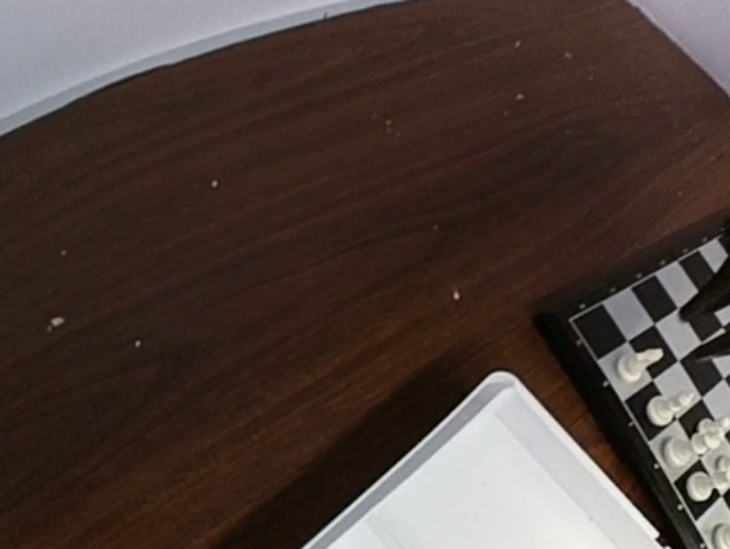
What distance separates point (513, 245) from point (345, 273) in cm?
12.5

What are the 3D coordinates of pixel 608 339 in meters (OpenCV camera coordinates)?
(0.160, 0.042, 0.348)

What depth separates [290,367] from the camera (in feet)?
1.051

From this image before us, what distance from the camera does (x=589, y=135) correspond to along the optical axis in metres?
0.475

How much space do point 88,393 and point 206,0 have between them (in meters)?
0.331

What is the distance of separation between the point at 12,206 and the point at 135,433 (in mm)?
188

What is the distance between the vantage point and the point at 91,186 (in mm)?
359

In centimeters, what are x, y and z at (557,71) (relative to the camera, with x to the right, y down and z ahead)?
(18.7, -20.4, 51.6)

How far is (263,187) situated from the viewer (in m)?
0.381

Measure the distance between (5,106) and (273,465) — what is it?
35.1cm

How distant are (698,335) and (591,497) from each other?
0.163 m

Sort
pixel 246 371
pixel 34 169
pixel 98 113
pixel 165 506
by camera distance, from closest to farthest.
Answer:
pixel 165 506 < pixel 246 371 < pixel 34 169 < pixel 98 113

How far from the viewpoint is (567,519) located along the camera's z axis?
0.968ft

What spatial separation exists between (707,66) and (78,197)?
752 millimetres

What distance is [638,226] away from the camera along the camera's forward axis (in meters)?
0.428

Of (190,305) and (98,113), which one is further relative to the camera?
(98,113)

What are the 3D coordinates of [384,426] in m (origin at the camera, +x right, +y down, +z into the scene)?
(0.010, 0.086, 0.312)

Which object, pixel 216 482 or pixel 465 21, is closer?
pixel 216 482

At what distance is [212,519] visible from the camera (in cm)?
27.0

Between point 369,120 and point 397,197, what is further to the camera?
point 369,120

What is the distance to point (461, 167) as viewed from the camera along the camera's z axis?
423 millimetres

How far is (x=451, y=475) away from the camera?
300 mm

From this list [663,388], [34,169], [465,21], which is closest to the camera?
[663,388]
